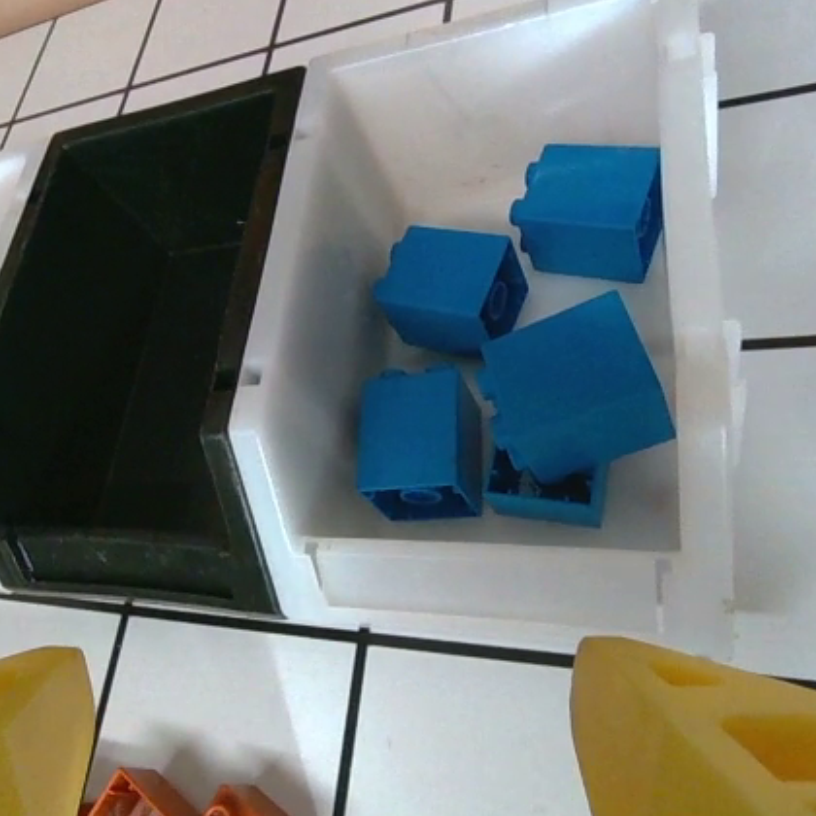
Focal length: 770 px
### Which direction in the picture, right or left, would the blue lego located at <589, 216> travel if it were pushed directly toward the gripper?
Left

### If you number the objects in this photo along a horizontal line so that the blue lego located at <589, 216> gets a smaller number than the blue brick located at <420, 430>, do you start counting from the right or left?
Right

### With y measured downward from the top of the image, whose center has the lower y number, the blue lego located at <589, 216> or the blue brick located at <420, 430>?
The blue lego

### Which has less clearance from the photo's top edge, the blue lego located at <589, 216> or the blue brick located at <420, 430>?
The blue lego

